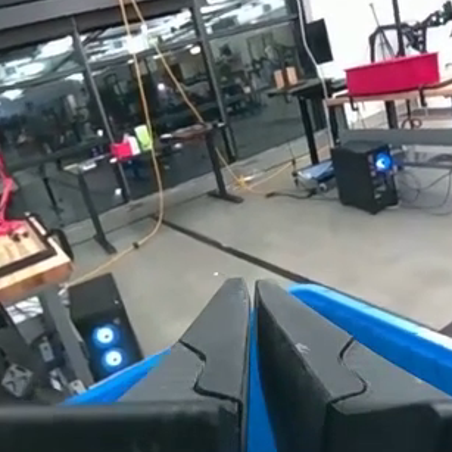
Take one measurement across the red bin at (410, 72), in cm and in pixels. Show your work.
Physical size ≈ 66.8 cm
Edges: (346, 83), (439, 68)
Size in pixels = √((439 − 346)² + (83 − 68)²) = 94 px
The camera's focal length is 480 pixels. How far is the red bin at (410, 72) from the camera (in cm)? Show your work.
Distance = focal length × physical size ÷ size in pixels = 480 × 66.8 ÷ 94 = 341.1 cm
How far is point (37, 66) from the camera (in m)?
4.875
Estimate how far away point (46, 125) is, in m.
4.973
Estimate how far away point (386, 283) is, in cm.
265.6
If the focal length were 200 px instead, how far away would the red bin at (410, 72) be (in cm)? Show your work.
Distance = focal length × physical size ÷ size in pixels = 200 × 66.8 ÷ 94 = 142.1 cm
